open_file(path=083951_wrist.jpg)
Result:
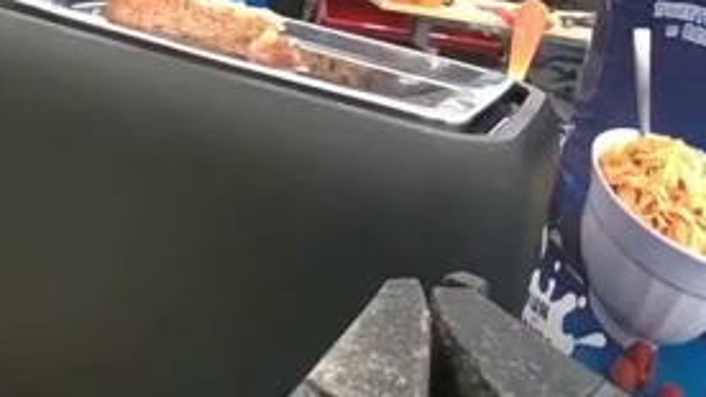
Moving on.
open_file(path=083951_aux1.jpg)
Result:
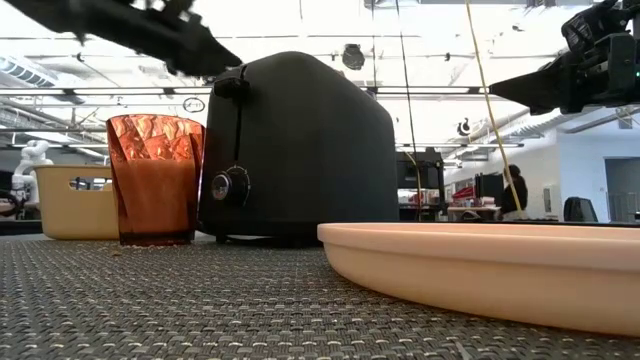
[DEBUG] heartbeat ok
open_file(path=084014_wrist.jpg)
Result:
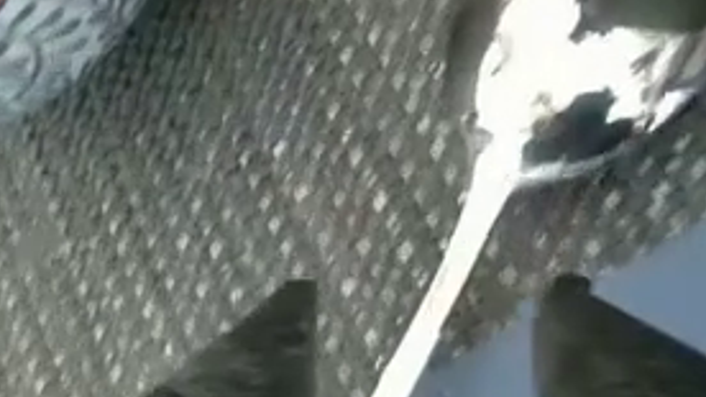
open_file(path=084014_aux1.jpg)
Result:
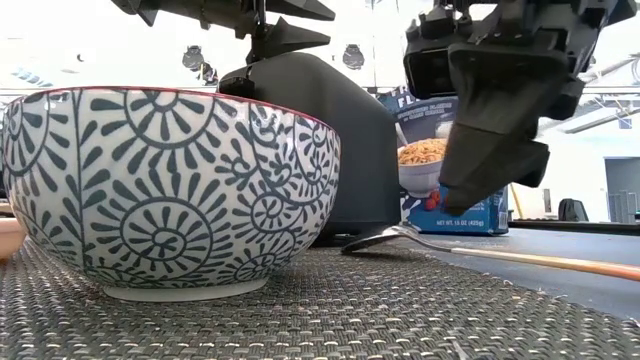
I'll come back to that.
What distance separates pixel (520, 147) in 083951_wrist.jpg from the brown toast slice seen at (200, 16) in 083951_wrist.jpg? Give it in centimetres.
about 11.1 centimetres
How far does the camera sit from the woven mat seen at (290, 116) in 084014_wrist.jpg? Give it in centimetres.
about 15.7 centimetres
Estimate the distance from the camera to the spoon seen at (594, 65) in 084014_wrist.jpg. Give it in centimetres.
about 11.6 centimetres
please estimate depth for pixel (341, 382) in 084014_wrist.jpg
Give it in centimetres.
about 14.9 centimetres
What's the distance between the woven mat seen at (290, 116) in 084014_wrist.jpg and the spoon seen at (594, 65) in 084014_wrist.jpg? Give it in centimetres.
about 6.2 centimetres
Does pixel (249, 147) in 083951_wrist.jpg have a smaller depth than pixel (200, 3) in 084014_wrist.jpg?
no
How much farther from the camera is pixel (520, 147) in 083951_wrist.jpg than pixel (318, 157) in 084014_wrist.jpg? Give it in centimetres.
8.5 centimetres
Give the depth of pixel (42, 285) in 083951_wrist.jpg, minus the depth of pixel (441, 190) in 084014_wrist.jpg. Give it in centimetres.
13.1 centimetres
